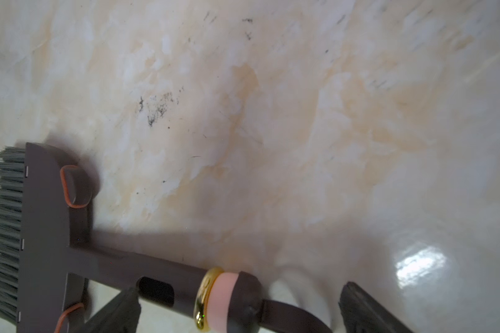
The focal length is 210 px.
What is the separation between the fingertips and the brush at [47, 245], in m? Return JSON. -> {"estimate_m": 0.158}
